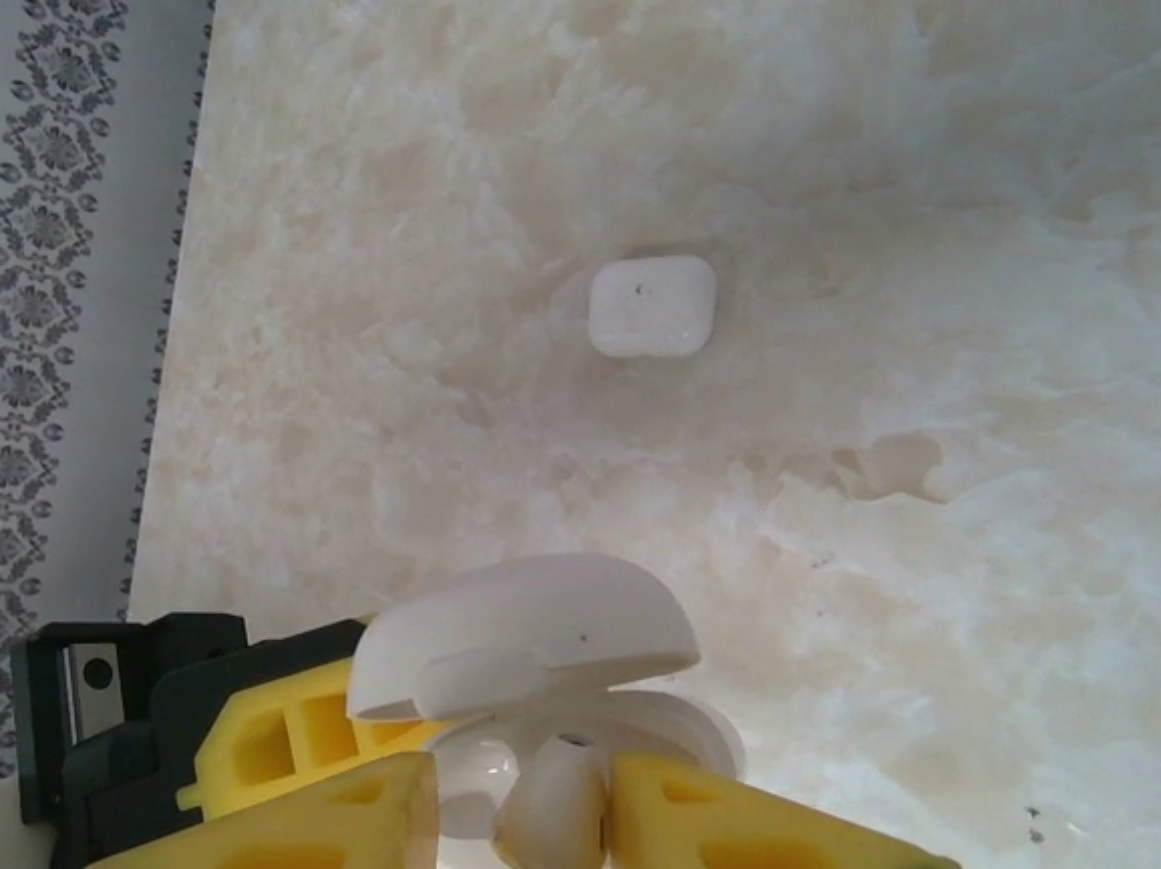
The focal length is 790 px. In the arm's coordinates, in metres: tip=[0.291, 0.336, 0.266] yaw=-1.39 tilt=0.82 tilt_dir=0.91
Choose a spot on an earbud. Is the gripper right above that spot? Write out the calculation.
Earbud: pixel (554, 821)
Where the gripper would land: (522, 790)
Error right in the picture ≈ 0.005 m
Error up in the picture ≈ -0.003 m
Picture right, in the arm's axes = (cos(yaw), sin(yaw)) = (cos(-1.39), sin(-1.39)) = (0.180, -0.984)
Picture up, in the arm's axes = (-sin(yaw), cos(yaw)) = (0.984, 0.180)
Move = error right × picture right + error up × picture up = 0.005 × (0.180, -0.984) + (-0.003) × (0.984, 0.180) = (-0.002, -0.005) m
Goal = tip + move = (0.291, 0.336) + (-0.002, -0.005) = (0.289, 0.331) m
Distance to move = √((-0.002)² + (-0.005)²) = 0.005 m
Lined up (within 0.02 m)? 0.005 < 0.02, so yes
